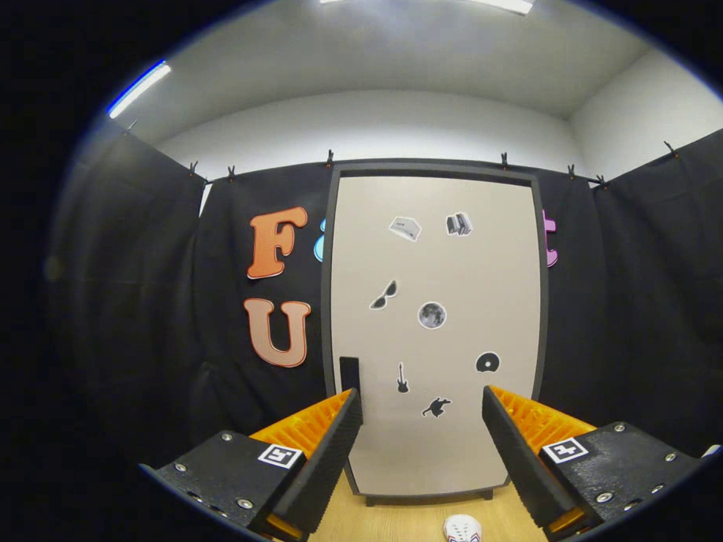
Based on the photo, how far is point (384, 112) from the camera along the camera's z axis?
1396mm

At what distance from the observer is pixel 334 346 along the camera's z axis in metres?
0.402

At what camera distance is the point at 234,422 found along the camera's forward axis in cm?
93.3

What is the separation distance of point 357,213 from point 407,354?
0.274 metres

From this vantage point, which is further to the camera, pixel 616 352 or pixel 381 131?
pixel 381 131

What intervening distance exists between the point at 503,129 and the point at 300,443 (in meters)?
1.903

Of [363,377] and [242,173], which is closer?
[363,377]

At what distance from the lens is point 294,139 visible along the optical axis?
1.418 m

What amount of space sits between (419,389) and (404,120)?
165.2cm

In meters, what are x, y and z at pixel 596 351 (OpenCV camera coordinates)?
(0.995, 0.404, 0.719)

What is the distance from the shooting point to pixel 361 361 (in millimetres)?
393

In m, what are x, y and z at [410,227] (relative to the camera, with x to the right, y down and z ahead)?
(0.076, -0.082, 0.406)

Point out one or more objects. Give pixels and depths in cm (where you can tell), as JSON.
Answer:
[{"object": "shoe cabinet", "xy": [434, 329], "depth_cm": 38.0}, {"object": "dark handle", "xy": [349, 374], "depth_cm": 39.1}, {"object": "white shoe", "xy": [462, 535]}, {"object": "wooden floor", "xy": [391, 527]}]

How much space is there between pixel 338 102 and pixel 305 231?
4.018 feet

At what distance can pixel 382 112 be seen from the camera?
4.583 ft

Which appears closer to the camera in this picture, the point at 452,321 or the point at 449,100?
the point at 452,321

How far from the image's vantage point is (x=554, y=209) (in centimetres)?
93.2

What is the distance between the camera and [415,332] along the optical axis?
38.4 centimetres
